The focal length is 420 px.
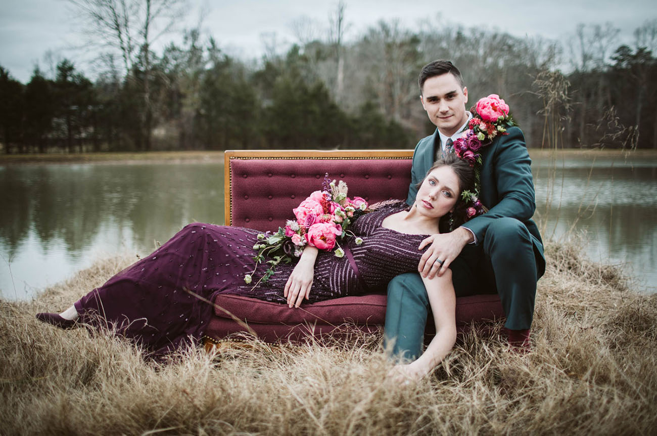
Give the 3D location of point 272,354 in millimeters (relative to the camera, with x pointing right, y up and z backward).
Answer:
(-271, -656, -2000)

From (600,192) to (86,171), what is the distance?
11.7 metres

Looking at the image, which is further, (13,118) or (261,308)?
(13,118)

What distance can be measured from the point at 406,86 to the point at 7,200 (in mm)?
18068

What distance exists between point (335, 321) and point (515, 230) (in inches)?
36.4

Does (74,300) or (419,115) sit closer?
(74,300)

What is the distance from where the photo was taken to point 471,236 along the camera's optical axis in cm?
195

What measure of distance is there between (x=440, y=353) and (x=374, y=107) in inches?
643

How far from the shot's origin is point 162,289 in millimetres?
2010

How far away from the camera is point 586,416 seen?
1483 mm

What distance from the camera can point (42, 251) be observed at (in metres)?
4.32

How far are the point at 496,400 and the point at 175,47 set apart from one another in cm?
1869

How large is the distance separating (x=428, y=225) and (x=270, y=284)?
858mm

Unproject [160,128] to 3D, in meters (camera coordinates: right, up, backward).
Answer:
(-6.86, 3.67, -17.02)

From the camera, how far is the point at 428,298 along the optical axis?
75.5 inches

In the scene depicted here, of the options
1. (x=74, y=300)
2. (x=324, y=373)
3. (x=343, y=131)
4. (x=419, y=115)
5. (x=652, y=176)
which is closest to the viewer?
(x=324, y=373)

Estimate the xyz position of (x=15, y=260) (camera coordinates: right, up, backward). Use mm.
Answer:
(-2988, -403, -3971)

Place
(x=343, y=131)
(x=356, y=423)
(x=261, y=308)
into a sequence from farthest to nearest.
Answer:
1. (x=343, y=131)
2. (x=261, y=308)
3. (x=356, y=423)

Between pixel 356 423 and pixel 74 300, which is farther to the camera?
pixel 74 300

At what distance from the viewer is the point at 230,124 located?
17312mm

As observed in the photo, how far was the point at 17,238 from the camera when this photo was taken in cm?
465

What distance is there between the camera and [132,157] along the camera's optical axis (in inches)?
575

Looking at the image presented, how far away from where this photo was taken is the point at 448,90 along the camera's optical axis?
7.63 feet
